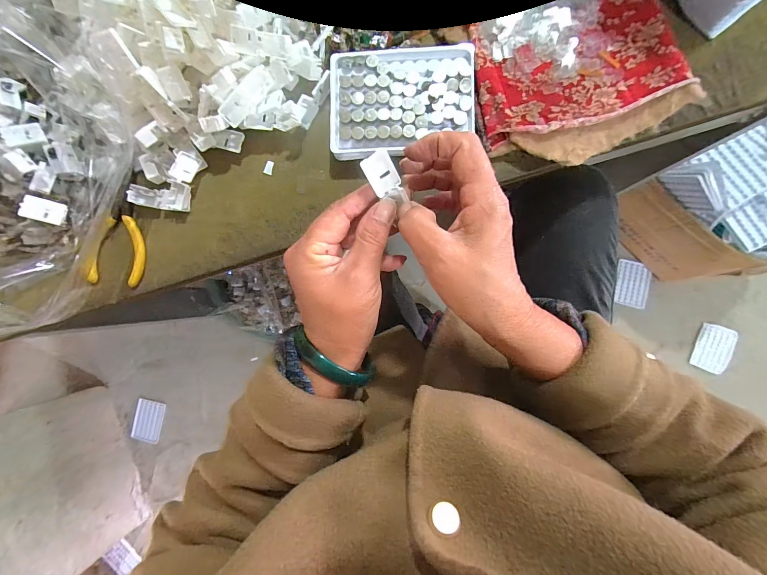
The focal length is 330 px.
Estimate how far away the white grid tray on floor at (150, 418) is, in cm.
105.7
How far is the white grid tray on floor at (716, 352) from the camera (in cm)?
93.2
